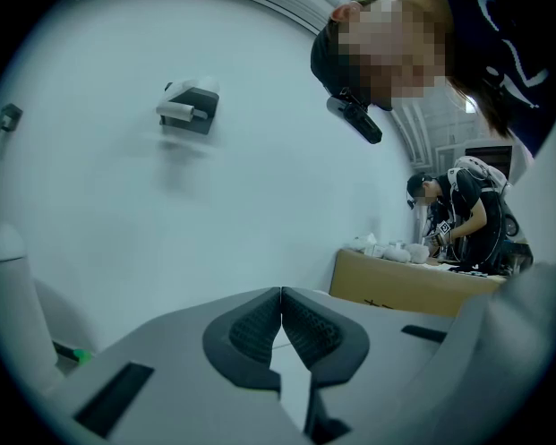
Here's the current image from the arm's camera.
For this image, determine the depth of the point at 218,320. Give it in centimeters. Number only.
6.1
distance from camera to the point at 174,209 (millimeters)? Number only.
372
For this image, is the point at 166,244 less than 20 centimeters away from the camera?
No.
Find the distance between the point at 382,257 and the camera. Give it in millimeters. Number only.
582
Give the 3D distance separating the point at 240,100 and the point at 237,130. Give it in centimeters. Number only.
14.8
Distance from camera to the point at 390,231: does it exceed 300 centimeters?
No.
